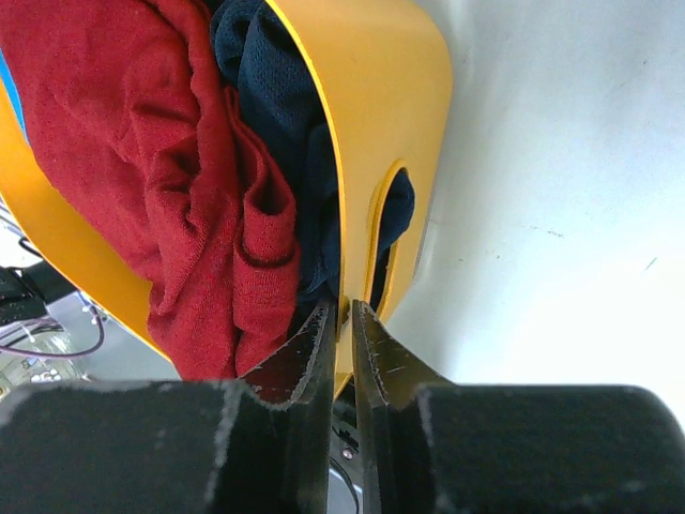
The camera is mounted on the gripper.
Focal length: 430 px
tool tip to the yellow tub at 385,96, distance please
Roughly is fine. Write numbers in words.
=> three inches
